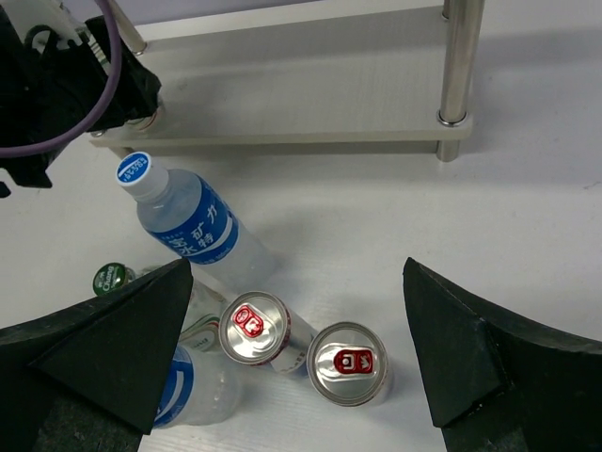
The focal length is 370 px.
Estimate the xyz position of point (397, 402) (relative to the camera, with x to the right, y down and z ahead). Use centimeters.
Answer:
(8.1, 16.3, 33.7)

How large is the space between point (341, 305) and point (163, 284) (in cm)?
28.5

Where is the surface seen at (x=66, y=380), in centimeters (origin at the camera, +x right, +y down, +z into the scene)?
(-5.0, 3.2, 7.6)

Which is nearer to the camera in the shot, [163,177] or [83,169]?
[163,177]

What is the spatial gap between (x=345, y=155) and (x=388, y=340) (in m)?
0.230

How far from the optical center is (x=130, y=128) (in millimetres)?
497

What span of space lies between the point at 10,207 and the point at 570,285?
771mm

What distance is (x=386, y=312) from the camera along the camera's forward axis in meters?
0.375

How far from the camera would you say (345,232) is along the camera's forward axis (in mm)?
424

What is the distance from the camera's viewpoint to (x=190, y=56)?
1.746ft

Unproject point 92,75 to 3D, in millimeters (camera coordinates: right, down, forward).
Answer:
(-202, -139, 342)

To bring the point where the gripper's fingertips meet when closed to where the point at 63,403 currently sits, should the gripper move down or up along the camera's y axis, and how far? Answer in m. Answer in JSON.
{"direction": "down", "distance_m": 0.019}

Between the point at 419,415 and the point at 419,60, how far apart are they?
372 millimetres

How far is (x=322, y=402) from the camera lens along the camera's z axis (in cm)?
35.3

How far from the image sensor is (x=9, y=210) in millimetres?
586

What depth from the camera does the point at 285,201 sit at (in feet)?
1.516

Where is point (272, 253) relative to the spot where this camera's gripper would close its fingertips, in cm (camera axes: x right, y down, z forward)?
(-3.7, 1.6, 28.6)

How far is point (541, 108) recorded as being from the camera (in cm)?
43.0

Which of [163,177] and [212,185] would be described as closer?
[163,177]

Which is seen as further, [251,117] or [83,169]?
[83,169]

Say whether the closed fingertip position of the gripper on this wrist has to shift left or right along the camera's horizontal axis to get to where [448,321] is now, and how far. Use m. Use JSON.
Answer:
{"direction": "right", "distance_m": 0.042}

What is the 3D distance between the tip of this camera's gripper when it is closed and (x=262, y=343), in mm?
129

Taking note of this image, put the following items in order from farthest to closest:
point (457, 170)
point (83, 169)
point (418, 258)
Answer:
point (83, 169)
point (457, 170)
point (418, 258)

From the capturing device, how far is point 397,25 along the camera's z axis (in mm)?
456

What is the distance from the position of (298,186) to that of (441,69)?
21.2 centimetres

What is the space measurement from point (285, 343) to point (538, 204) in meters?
0.303

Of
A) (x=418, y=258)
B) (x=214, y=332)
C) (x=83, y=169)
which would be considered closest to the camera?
(x=214, y=332)
